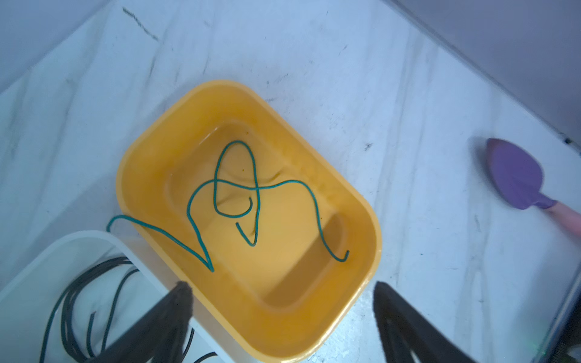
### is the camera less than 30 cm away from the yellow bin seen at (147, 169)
Yep.

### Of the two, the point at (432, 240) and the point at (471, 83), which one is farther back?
point at (471, 83)

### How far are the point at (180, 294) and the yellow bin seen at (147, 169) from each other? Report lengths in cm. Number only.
17.8

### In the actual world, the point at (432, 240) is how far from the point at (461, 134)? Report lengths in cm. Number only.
14.7

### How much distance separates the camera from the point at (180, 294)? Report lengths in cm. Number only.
8.1

